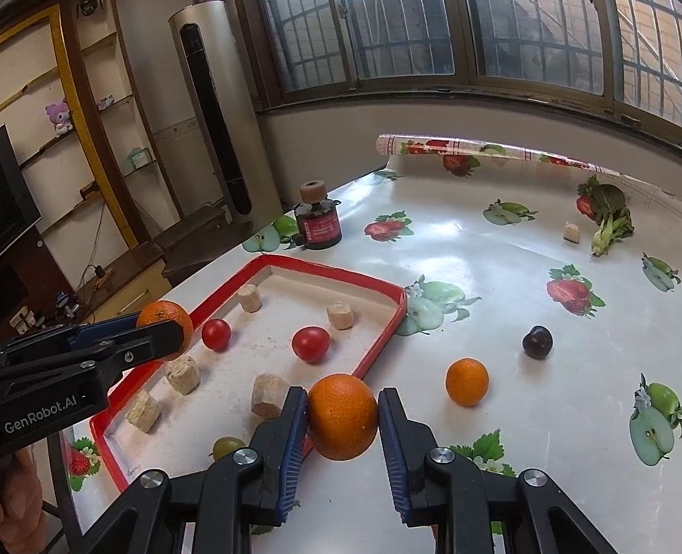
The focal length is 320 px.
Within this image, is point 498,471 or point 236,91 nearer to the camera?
point 498,471

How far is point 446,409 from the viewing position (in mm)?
217

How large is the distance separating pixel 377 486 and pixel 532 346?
170mm

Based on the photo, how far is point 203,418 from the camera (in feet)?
0.802

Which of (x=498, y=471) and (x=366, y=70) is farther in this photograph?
(x=366, y=70)

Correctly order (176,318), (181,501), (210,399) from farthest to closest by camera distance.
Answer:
(210,399)
(176,318)
(181,501)

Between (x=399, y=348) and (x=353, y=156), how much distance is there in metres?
1.587

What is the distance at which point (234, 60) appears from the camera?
151.7cm

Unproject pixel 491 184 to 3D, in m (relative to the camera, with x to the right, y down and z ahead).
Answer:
(0.271, -0.175, 0.514)

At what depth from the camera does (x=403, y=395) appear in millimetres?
236

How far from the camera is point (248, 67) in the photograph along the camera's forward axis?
1.693m

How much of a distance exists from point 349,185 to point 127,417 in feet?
1.661

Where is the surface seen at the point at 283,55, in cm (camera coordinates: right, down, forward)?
(-38.8, -154.7, 176.5)

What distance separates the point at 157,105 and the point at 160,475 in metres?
2.323

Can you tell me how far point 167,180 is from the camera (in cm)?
174.5

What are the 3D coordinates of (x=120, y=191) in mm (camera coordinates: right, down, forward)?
(-1356, -577, 1575)

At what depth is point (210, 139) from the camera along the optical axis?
1.700m

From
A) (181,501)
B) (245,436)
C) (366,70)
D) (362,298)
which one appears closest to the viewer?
(181,501)

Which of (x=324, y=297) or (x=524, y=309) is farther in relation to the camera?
(x=324, y=297)

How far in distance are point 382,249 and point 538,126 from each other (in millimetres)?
1040

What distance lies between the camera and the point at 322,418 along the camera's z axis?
0.351 ft

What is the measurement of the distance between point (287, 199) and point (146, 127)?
117.1cm

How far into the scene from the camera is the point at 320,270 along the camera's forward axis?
0.351 metres
